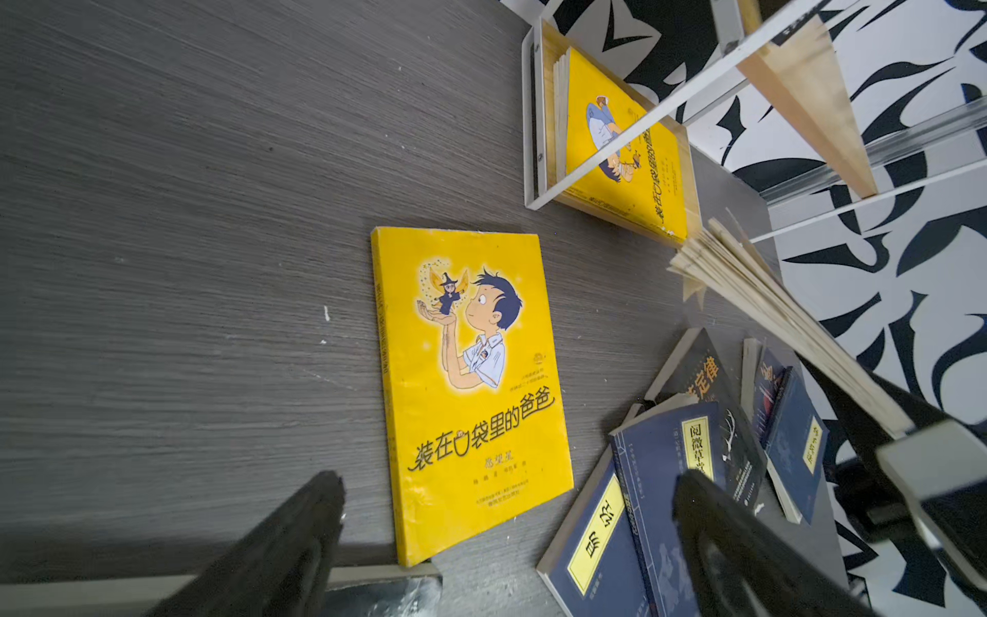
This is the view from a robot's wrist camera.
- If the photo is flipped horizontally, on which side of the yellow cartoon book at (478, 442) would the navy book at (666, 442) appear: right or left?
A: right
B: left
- B
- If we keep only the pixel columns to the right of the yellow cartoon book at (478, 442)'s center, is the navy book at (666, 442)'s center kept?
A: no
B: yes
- B
